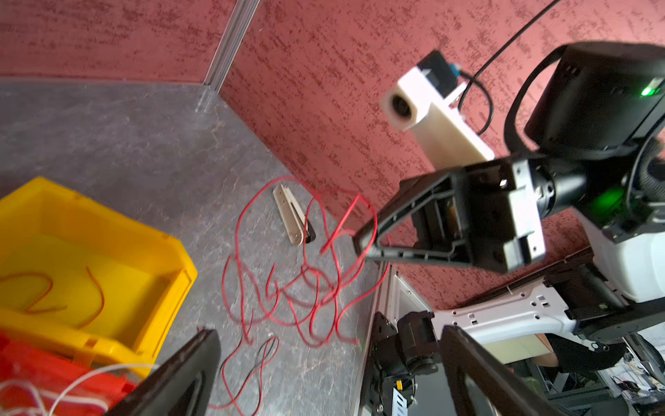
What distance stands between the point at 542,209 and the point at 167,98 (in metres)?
0.681

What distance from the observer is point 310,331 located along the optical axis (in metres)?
0.428

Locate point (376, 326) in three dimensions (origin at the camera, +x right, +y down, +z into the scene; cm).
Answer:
(10.8, 26.3, 54.5)

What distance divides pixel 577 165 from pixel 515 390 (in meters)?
0.209

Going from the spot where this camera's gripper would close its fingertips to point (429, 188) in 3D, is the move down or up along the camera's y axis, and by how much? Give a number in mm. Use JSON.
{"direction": "up", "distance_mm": 62}

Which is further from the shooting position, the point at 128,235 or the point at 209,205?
the point at 209,205

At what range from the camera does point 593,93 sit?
15.1 centimetres

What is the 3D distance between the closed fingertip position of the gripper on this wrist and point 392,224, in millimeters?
86

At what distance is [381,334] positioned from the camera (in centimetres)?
54.3

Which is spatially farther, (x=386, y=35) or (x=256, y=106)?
(x=256, y=106)

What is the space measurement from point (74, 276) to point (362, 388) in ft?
1.512

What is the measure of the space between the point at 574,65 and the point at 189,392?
10.62 inches

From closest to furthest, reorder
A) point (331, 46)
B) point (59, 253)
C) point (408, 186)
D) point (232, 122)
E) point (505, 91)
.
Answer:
point (408, 186) < point (59, 253) < point (505, 91) < point (331, 46) < point (232, 122)

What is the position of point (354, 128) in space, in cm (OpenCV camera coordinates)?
(6.7, -20.1, 64.9)

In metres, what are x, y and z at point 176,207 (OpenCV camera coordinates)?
(-0.262, 0.002, 0.398)

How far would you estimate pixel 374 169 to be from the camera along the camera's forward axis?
0.674 m

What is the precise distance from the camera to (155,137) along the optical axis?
0.451m

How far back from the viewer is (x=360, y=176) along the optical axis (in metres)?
0.696

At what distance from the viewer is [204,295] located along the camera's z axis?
34.9 centimetres

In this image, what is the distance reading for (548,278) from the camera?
1.266 feet

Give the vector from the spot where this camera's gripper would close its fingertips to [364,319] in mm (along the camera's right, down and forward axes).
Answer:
(81, 199, 453)

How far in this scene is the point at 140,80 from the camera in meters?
0.533

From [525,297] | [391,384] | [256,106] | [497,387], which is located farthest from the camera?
[256,106]

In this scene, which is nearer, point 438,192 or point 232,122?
point 438,192

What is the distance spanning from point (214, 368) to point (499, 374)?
100 mm

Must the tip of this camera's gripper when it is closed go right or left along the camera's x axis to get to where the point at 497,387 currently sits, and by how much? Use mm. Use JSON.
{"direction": "right", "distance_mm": 47}

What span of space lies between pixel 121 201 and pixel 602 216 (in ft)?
1.828
